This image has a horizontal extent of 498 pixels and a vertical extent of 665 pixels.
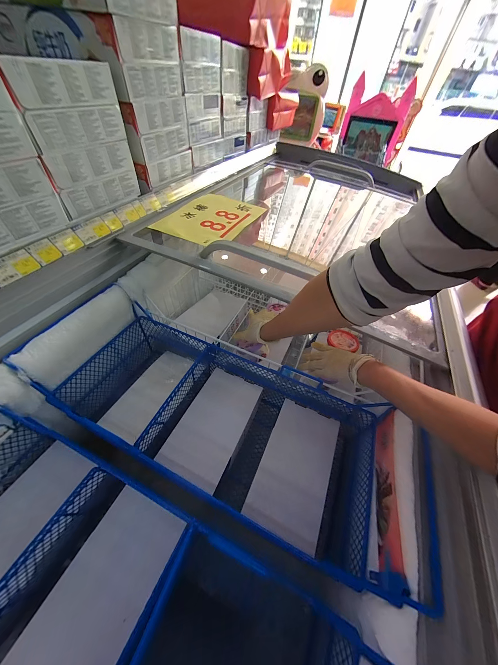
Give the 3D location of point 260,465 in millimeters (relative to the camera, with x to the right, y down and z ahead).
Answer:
(25, 275, 468)

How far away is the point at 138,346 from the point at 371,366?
578mm

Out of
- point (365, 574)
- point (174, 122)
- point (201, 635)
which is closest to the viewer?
point (365, 574)

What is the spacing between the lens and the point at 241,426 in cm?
52.4

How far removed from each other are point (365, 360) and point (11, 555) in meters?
0.661

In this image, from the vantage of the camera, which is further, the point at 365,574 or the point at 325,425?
the point at 325,425

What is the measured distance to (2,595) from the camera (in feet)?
0.995

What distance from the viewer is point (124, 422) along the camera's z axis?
1.698 ft

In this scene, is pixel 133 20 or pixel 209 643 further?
pixel 133 20

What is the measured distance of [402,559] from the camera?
0.258 m

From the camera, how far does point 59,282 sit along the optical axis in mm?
436

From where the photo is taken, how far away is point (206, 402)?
0.551 meters

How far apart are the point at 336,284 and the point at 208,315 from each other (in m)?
0.525

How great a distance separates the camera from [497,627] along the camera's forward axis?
205 mm

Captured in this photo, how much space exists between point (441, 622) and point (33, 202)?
31.55 inches

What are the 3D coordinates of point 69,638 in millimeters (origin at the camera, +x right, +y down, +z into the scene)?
(-250, 424, 314)

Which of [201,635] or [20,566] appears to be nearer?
[20,566]

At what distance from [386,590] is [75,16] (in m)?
1.020

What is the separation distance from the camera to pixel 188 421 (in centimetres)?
51.4

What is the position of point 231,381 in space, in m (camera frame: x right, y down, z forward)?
(-0.047, 0.127, 0.592)

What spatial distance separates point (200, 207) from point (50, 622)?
86.9 centimetres

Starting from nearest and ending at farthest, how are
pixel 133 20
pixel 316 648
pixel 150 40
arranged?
pixel 316 648 < pixel 133 20 < pixel 150 40

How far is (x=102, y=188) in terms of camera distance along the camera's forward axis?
20.34 inches
